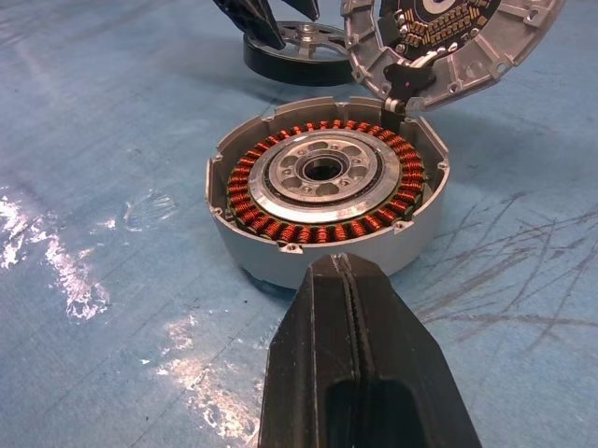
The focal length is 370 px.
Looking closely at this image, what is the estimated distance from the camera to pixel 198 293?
17.5 centimetres

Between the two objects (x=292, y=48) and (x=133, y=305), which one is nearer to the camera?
(x=133, y=305)

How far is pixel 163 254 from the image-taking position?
0.196m

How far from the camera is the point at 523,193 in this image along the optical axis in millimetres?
188

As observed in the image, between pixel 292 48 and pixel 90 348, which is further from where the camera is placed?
pixel 292 48

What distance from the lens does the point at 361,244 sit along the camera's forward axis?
5.21 inches

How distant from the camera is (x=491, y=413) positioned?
0.124m

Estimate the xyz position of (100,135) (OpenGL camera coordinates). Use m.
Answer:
(-0.158, 0.071, -0.295)

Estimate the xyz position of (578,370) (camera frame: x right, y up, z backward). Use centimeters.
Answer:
(10.0, -5.2, -12.9)

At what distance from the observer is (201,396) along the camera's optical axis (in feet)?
0.464

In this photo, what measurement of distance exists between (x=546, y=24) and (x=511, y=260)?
0.318ft

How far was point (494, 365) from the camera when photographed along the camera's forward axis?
134mm

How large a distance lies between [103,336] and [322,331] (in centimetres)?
13.9

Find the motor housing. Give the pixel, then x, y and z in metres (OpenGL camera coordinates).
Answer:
(322,197), at (0.012, 0.011, -0.158)

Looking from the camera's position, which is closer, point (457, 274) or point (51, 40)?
point (457, 274)

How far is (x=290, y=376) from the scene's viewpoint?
62 millimetres

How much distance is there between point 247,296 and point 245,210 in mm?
40

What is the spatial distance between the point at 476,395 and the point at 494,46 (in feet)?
0.462
